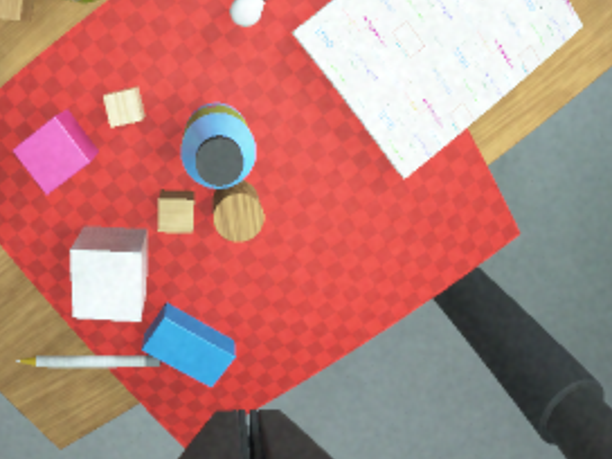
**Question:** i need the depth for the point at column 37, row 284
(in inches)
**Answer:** ~18.3 in.

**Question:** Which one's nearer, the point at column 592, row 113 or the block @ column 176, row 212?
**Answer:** The block @ column 176, row 212.

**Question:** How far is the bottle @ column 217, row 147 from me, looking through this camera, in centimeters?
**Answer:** ~34.8 cm.

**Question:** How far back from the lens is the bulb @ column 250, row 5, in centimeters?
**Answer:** ~40.3 cm.

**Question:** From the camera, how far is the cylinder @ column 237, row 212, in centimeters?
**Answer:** ~42.7 cm.

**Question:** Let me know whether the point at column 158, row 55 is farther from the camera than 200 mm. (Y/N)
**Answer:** Y.

